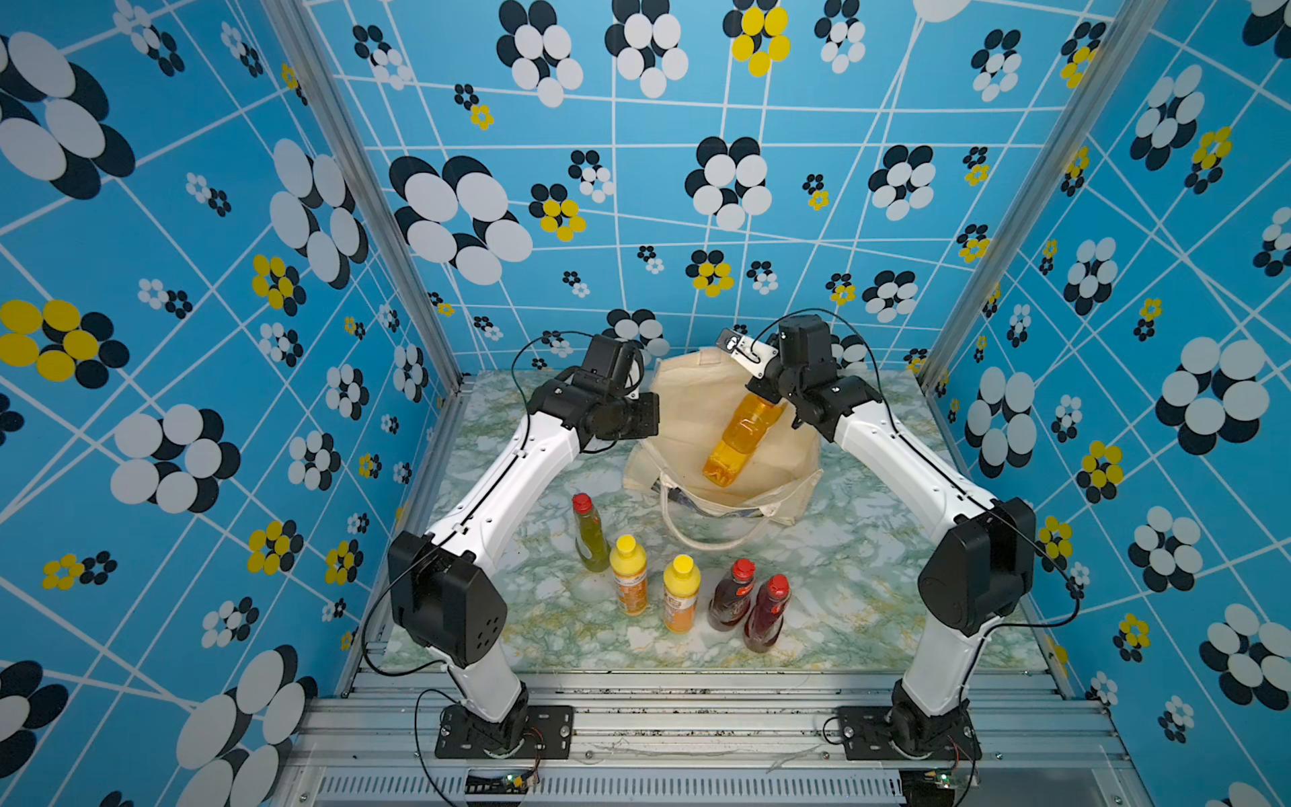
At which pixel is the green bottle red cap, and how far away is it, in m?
(593, 548), 0.819 m
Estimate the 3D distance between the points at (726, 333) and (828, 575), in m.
0.495
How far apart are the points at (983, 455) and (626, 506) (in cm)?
77.4
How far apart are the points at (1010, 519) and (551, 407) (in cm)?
48.3
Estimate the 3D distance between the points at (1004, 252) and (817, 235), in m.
0.355
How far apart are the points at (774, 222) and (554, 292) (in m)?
0.485
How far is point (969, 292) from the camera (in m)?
1.050
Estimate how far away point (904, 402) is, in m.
1.188
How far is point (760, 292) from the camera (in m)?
1.088
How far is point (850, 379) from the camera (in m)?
0.642
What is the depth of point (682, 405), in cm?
99.8
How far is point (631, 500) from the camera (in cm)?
101.4
